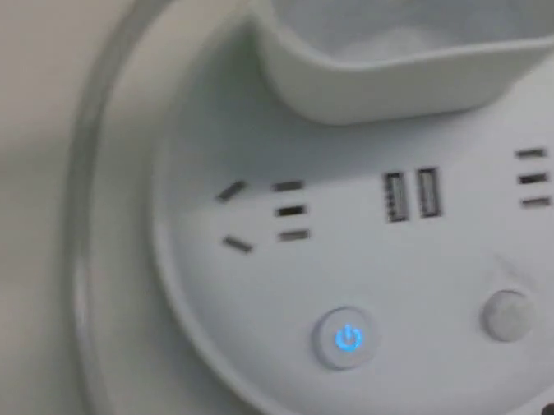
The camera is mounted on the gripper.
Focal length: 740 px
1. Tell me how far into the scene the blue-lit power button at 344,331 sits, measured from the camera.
7 in
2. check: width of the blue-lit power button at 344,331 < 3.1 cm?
yes
